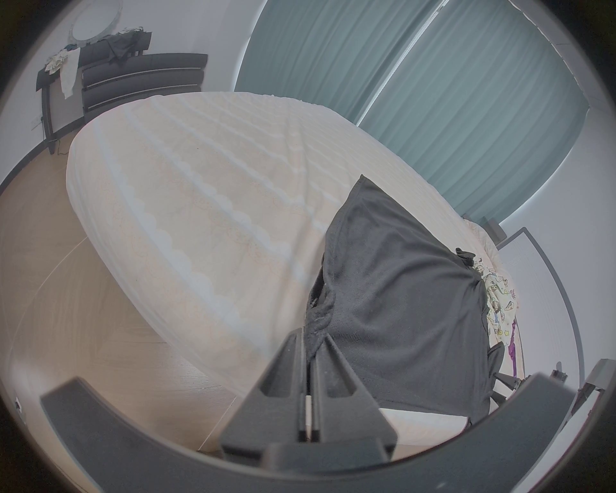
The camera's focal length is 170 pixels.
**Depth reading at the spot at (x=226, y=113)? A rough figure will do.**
13 inches

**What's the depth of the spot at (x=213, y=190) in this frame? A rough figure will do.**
7 inches

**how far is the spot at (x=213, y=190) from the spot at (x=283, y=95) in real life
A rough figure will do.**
75 inches

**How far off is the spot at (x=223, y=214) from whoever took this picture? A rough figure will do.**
7 inches

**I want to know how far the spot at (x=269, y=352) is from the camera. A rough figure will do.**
5 inches

